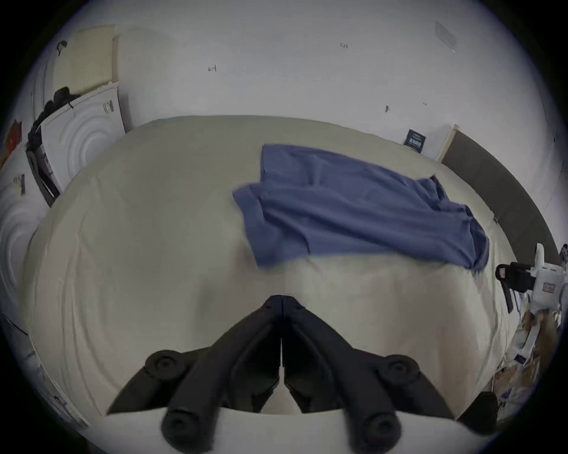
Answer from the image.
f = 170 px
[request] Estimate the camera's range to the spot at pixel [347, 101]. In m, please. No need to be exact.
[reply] Maybe 0.70 m.
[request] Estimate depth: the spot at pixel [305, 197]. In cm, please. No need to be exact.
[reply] Roughly 25 cm from the viewpoint.
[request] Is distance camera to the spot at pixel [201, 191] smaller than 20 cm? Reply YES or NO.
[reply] NO
